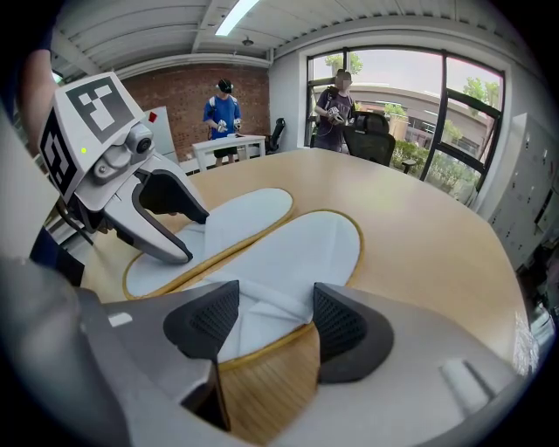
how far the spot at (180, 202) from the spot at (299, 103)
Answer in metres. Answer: ~3.27 meters
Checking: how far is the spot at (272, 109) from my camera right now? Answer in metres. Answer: ~2.87 meters
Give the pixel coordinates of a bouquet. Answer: not in the image
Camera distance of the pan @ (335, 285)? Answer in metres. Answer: not in this picture
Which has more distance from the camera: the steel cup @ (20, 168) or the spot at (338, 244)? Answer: no steel cup in this image
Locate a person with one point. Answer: (335, 108)
